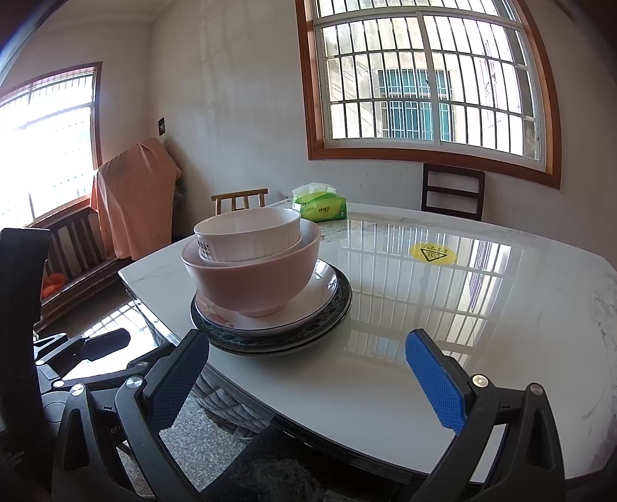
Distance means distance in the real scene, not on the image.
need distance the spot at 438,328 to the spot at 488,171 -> 1.098 meters
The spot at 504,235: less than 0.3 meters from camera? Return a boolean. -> False
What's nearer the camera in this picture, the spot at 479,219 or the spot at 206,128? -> The spot at 479,219
